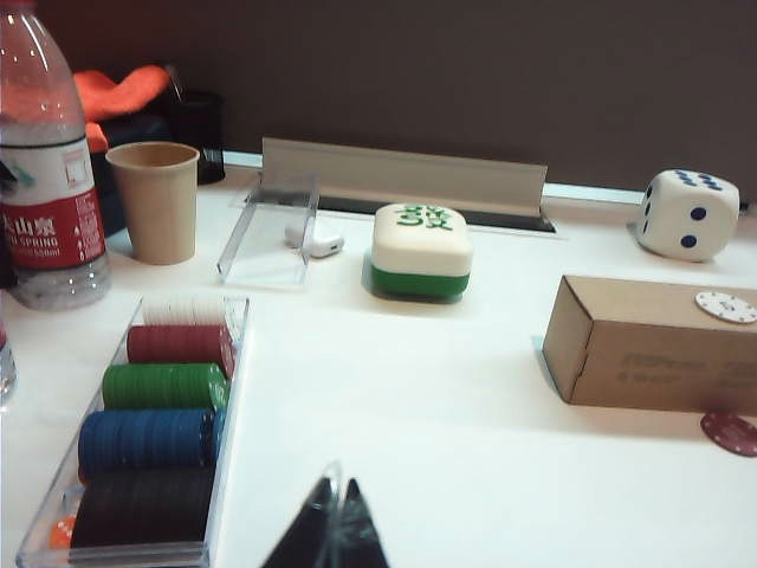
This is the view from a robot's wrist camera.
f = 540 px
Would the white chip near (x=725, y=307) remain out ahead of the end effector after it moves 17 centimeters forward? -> Yes.
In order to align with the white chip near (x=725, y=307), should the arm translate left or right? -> Right.
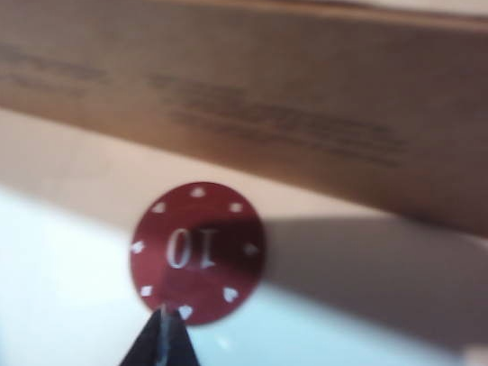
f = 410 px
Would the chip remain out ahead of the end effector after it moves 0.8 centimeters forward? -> Yes.
